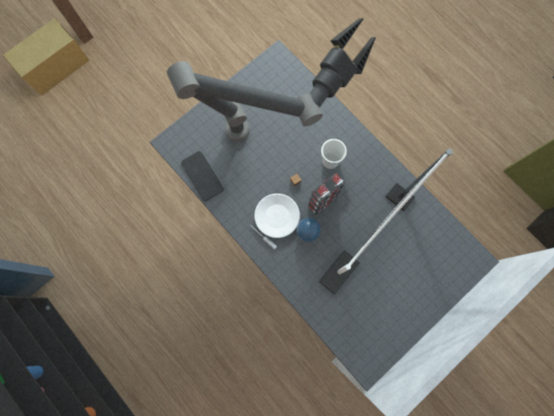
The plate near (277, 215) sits 141 cm from the camera.
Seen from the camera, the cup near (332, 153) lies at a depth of 145 cm.
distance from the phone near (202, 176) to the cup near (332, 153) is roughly 43 cm
